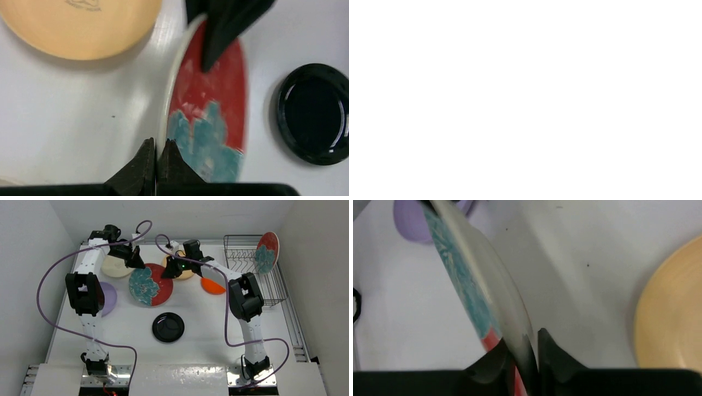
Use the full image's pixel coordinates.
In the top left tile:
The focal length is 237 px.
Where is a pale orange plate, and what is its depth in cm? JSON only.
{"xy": [78, 8], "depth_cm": 30.3}
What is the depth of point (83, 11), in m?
0.304
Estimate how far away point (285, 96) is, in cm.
34.1
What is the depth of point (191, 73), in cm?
19.3
